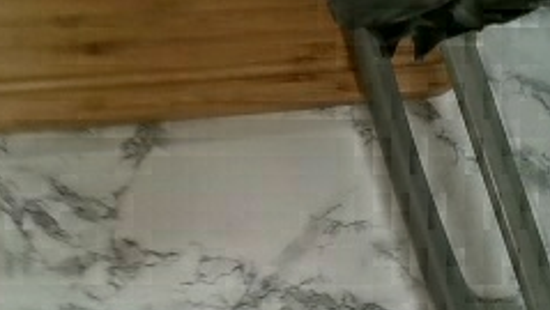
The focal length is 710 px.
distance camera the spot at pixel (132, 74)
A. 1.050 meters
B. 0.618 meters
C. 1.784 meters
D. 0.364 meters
D
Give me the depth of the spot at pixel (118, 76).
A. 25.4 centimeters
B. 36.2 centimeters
B
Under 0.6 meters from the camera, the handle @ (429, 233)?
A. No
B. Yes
B
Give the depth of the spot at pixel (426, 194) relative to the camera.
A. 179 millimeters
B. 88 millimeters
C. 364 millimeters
C
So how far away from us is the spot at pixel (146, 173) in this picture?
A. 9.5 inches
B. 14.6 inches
B
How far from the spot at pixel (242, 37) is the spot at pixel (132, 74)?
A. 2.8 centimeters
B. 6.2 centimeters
B
